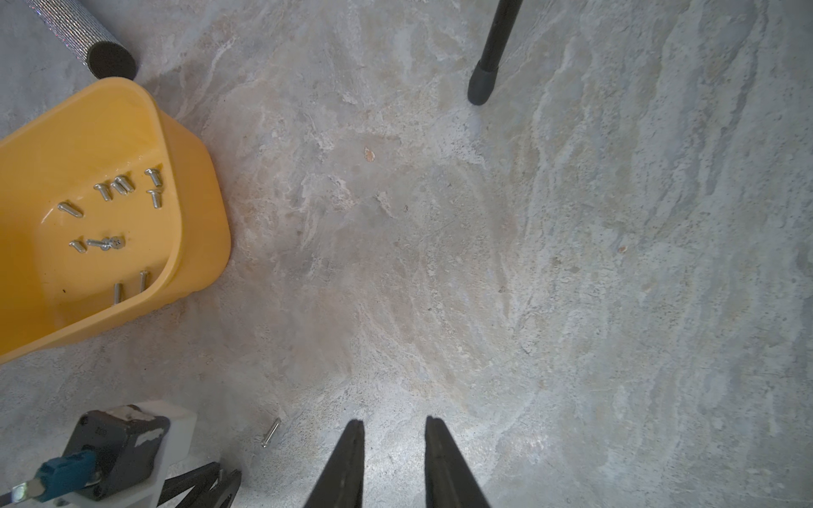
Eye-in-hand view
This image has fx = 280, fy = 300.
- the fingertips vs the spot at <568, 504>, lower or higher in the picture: higher
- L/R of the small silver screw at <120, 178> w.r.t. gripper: left
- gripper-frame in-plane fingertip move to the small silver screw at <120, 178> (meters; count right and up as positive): (-0.28, 0.04)
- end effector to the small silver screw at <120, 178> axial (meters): 0.23
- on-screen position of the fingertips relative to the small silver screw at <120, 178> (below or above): below
